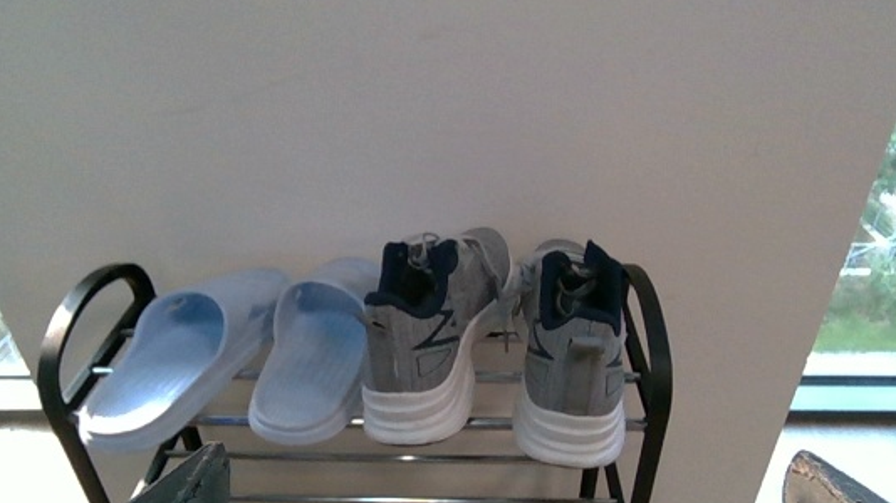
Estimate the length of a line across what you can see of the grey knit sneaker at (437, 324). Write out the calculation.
Physical span ≈ 14.3 cm
Opposite edges: (435, 439), (439, 239)
Span in the image = √((439 − 435)² + (439 − 239)²) = 200 px
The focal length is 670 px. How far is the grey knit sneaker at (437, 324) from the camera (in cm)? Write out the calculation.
Distance from the camera = focal length × physical span / span in the image = 670 × 14.3 / 200 = 47.9 cm
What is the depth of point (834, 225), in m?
0.620
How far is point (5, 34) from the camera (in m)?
0.552
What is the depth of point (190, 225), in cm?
64.9
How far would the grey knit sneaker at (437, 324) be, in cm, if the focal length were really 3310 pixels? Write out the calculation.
Distance from the camera = focal length × physical span / span in the image = 3310 × 14.3 / 200 = 236.7 cm
